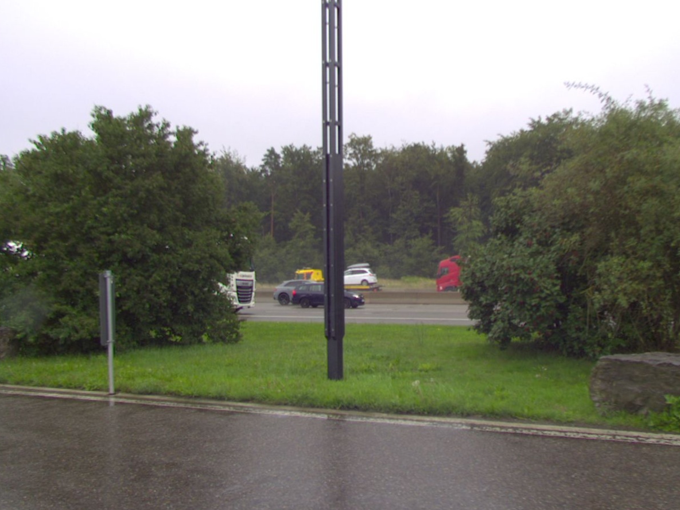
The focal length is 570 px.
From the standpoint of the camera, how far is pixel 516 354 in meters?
10.2

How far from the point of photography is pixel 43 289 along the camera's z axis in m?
11.9

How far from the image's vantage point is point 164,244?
1246 cm

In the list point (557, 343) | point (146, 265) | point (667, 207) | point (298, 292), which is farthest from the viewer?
point (298, 292)

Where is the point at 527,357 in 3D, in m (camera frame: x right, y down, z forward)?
(3.18, 1.69, 9.51)

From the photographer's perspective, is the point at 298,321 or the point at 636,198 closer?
the point at 636,198

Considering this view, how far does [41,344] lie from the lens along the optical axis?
11863 mm

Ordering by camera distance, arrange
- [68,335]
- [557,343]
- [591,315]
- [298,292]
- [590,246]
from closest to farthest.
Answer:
1. [591,315]
2. [590,246]
3. [557,343]
4. [68,335]
5. [298,292]

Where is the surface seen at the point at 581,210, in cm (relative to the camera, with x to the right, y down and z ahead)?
(389, -68, 909)

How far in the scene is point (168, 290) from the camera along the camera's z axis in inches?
494

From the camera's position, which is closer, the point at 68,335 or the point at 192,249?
the point at 68,335

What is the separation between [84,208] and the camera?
1230 cm

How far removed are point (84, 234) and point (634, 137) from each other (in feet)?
34.7

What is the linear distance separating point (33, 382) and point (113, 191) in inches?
168

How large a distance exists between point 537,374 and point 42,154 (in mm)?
10318

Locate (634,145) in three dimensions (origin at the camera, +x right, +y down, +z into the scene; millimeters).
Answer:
(4298, -1549, 8245)

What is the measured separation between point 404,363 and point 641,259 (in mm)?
4019

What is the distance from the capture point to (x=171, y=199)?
12435mm

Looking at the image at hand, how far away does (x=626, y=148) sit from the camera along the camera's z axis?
8.34 meters

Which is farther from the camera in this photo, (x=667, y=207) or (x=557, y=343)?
(x=557, y=343)

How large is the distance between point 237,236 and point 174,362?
4.33m

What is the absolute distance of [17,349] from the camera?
11.6 meters

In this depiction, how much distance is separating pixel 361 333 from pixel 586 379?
11503 millimetres
